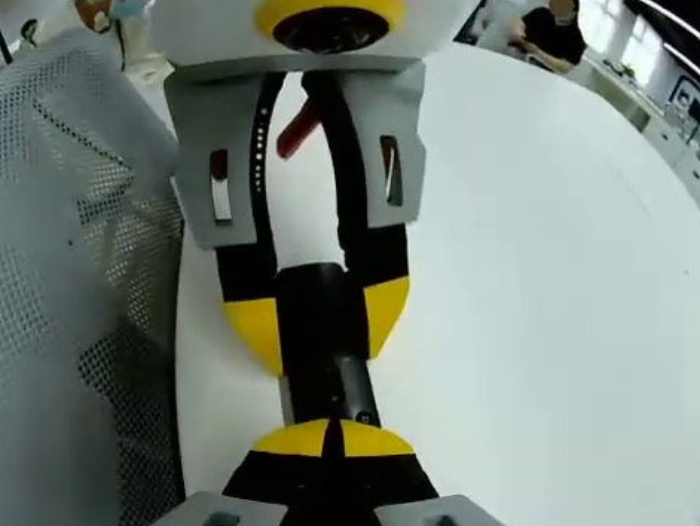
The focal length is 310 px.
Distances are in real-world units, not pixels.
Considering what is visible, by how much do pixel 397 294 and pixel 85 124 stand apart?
222 mm

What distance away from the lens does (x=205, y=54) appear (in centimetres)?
5.9

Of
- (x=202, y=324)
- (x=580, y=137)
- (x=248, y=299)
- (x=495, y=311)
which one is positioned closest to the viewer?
(x=248, y=299)

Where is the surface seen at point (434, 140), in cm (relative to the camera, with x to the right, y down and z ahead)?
(8.5, -12.1, 28.7)

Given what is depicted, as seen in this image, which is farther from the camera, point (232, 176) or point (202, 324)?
point (202, 324)

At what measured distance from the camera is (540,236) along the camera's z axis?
0.756ft

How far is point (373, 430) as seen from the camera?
0.322 feet

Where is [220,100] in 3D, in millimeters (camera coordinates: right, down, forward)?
(-41, -53, 85)

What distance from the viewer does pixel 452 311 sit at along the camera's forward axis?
0.594 ft

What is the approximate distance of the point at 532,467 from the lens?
12.9 cm

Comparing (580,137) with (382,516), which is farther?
(580,137)

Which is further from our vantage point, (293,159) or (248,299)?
(293,159)

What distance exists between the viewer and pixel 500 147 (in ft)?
0.993

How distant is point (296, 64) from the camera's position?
7.8 cm

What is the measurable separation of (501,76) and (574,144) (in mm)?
224

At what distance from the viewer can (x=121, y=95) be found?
0.157 m

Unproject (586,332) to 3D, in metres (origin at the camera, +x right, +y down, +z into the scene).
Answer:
(0.179, 0.051, 0.183)

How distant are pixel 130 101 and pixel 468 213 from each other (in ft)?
0.896

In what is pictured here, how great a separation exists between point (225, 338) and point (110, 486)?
0.115 m

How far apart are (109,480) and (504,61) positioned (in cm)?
92.8

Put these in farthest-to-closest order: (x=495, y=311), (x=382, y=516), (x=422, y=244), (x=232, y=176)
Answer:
(x=422, y=244) → (x=495, y=311) → (x=232, y=176) → (x=382, y=516)

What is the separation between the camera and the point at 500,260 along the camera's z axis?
8.22 inches

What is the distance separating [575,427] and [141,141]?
1.184 ft
